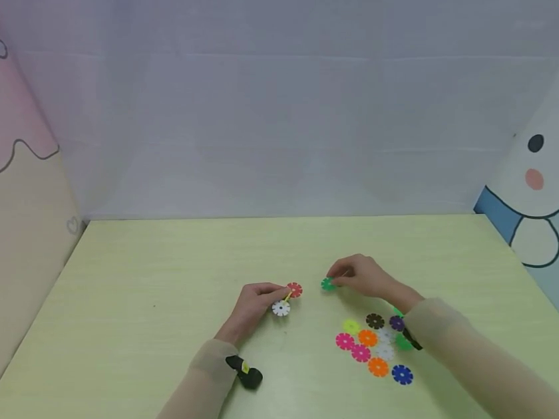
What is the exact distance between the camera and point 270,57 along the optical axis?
557mm

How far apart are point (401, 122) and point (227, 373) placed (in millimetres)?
609

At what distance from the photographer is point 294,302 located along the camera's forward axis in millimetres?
631

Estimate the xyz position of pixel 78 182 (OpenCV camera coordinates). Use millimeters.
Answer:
(-470, -71, 714)

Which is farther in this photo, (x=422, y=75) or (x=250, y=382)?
(x=422, y=75)

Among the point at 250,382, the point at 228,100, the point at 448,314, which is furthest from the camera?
the point at 228,100

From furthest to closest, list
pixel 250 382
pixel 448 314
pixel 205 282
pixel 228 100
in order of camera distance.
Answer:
pixel 205 282
pixel 228 100
pixel 250 382
pixel 448 314

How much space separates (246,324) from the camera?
52.3cm

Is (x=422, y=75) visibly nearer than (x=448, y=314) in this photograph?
No

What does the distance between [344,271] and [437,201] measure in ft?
1.167

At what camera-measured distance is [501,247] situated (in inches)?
28.77

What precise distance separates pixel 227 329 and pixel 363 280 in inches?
9.62

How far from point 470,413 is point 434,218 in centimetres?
45.2

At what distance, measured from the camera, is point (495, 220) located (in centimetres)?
76.6

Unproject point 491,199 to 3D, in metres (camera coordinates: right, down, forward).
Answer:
(0.492, -0.026, 0.777)

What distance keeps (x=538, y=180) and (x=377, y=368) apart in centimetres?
51.0

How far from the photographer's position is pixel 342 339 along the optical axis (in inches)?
22.34

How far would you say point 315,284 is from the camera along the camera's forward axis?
64.6 centimetres

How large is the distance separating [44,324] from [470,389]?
711mm

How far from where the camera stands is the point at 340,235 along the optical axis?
0.766m

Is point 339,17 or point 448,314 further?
point 339,17

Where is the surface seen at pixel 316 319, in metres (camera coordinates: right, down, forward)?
(0.069, 0.230, 0.599)

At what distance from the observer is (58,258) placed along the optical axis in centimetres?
65.0
